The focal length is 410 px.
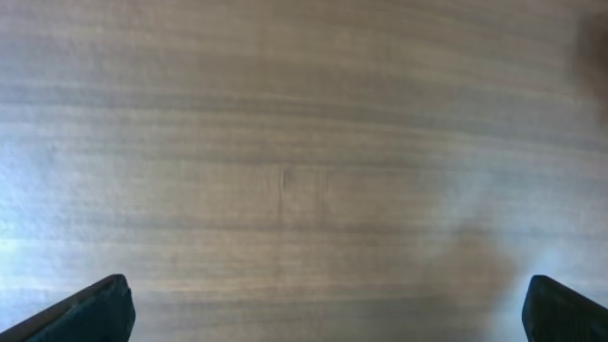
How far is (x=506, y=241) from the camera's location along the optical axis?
37.3 centimetres

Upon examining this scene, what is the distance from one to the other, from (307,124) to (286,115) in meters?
0.020

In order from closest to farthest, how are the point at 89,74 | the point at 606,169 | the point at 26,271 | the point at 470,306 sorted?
1. the point at 26,271
2. the point at 89,74
3. the point at 470,306
4. the point at 606,169

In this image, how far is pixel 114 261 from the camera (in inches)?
11.31

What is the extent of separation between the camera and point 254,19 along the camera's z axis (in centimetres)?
36.3

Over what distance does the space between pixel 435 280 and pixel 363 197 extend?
0.307ft

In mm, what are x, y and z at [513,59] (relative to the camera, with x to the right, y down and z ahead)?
(238, -127, 437)

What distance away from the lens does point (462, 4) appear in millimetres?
437

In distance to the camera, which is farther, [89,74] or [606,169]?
[606,169]

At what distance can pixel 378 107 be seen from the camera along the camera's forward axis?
374mm

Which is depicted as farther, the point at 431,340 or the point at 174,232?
the point at 431,340

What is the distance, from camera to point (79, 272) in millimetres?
281

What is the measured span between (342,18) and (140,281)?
0.288 metres

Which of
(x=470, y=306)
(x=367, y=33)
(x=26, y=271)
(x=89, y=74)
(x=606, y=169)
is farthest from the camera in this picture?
(x=606, y=169)

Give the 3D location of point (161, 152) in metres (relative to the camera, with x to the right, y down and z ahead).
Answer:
(-0.107, -0.014, 0.314)

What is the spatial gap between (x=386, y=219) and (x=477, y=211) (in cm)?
9.6

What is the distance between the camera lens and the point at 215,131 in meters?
0.328

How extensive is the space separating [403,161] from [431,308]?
12.8cm

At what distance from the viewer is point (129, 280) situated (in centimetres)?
28.7

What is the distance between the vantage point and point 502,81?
423mm

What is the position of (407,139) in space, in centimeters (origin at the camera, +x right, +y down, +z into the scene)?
(9.7, -3.0, 37.3)

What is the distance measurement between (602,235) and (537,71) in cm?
19.1

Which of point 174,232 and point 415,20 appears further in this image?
point 415,20
